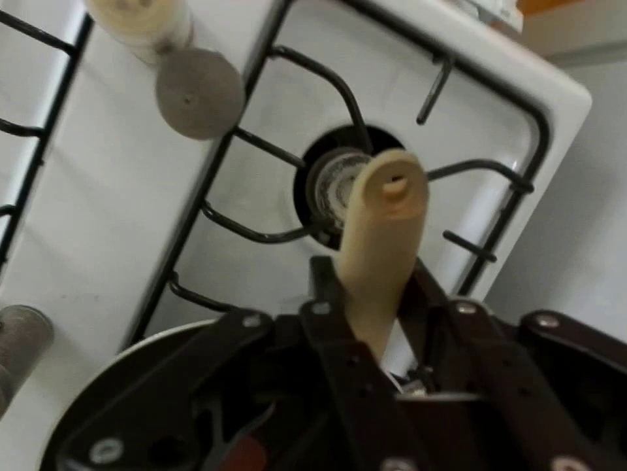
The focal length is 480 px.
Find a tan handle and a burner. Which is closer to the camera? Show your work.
Tan handle: pixel (389, 193), depth ≈ 12.9 cm
Burner: pixel (337, 159), depth ≈ 36.5 cm
Comparison: 12.9 < 36.5
Answer: tan handle
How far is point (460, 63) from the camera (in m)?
0.348
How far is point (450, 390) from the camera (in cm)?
12.3
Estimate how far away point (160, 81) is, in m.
0.236
